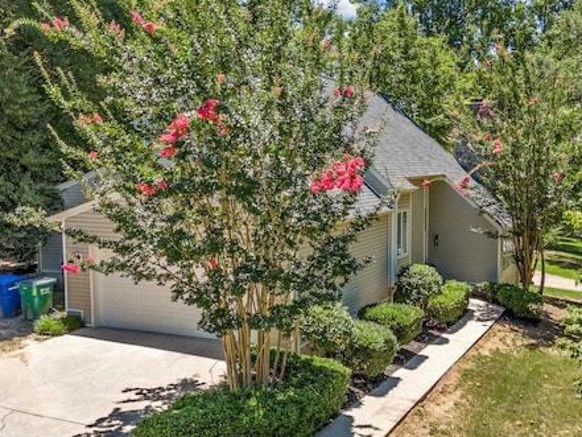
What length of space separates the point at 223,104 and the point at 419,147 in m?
13.8

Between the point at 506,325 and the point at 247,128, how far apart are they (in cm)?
1028

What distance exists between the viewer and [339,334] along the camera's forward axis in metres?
9.25

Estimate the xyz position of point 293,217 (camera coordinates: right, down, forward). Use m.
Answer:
(0.05, -0.01, 7.39)

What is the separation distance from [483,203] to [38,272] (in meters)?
14.0

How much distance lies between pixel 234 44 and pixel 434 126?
62.0 feet

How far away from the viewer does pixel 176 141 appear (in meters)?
6.51

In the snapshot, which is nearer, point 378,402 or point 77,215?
point 378,402

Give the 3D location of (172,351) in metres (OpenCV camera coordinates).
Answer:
(-2.49, 2.82, 11.21)

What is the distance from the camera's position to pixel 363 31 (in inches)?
933

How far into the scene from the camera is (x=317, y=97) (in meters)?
7.57

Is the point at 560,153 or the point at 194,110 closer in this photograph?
the point at 194,110

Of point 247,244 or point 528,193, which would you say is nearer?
point 247,244

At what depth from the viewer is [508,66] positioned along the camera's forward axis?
14794mm

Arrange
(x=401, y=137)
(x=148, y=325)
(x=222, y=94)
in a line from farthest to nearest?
(x=401, y=137) → (x=148, y=325) → (x=222, y=94)

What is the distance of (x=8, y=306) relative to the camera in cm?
1378

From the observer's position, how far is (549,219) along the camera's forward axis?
47.1 feet

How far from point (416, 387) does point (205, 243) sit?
5132 mm

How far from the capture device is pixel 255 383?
7999mm

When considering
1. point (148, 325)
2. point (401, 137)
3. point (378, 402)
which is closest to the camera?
point (378, 402)

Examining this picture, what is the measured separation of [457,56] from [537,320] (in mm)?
20209

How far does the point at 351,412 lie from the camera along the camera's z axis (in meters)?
8.44

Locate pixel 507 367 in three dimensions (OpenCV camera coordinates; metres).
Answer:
(4.62, 3.18, 10.76)
